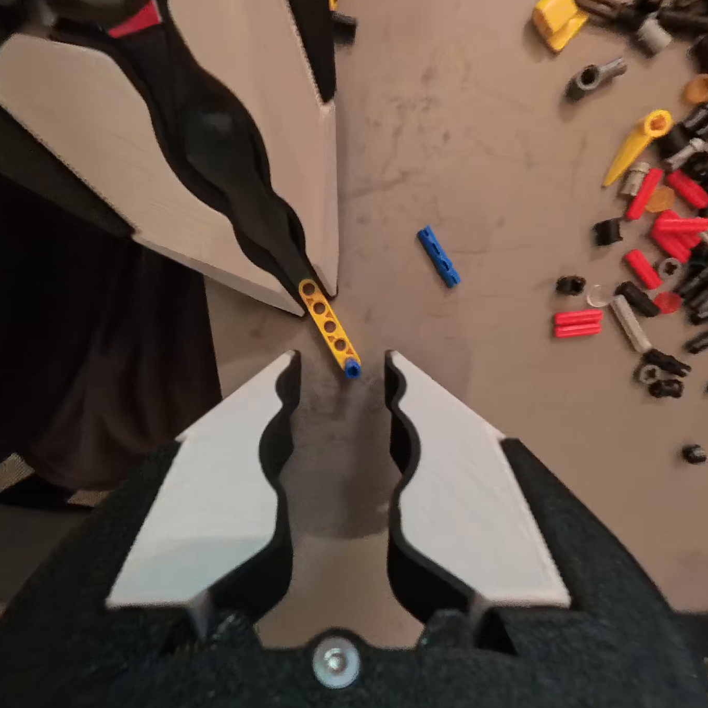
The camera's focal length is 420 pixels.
[request] Estimate the camera's range to the point at (401, 60). I need it in millimeters. Number only.
[reply] 154
[request] Tell me which of the blue pin at pixel (352, 368) and the point at (174, 413) sits nearer to the lens.
[reply] blue pin at pixel (352, 368)
[request] So is the yellow beam at pixel (327, 325) further from the camera than 84 mm, would you say? Yes or no?
[reply] Yes.
